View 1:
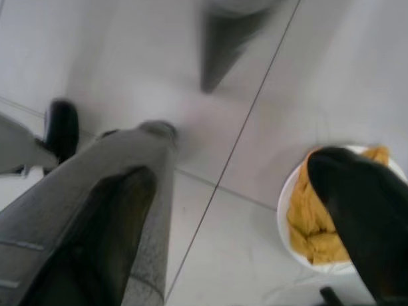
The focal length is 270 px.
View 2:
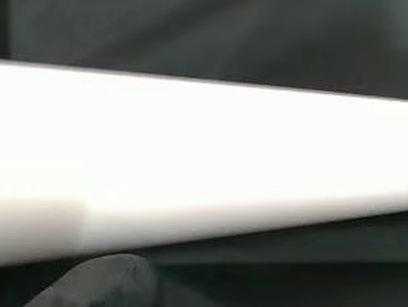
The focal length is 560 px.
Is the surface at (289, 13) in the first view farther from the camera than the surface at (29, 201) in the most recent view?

Yes

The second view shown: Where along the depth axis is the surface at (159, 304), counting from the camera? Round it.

4 inches

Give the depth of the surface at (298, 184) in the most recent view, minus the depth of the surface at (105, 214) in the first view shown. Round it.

3 inches

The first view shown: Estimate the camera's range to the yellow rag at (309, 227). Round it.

22 inches

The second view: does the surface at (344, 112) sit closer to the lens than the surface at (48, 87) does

No

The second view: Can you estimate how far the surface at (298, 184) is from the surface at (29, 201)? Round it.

3 inches

